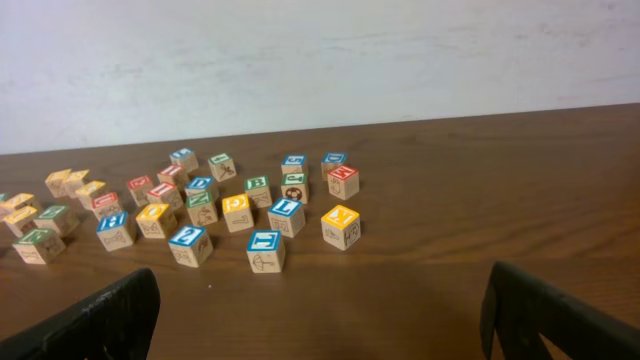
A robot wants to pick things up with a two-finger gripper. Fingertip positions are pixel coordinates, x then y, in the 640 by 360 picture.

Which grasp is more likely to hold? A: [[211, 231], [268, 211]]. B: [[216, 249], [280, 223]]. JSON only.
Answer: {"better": "A", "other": "misses"}

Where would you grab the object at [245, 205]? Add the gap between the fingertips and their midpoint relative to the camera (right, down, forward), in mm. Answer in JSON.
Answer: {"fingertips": [[219, 224], [261, 213]], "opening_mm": 51, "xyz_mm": [-92, 49, 392]}

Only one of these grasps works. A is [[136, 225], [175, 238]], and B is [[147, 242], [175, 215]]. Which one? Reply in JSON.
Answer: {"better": "B", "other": "blocked"}

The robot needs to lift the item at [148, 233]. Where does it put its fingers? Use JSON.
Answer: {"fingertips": [[143, 247], [180, 210]]}

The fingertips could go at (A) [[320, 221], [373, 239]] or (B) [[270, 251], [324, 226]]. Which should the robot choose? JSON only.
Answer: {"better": "A", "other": "finger_hits_object"}

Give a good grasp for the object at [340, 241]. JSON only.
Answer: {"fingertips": [[314, 246], [367, 222]]}

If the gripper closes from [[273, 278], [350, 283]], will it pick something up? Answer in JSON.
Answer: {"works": false, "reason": "slips"}

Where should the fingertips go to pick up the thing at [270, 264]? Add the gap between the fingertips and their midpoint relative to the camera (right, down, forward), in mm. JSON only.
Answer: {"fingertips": [[244, 257], [294, 258]], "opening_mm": 53, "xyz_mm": [-48, 81, 330]}

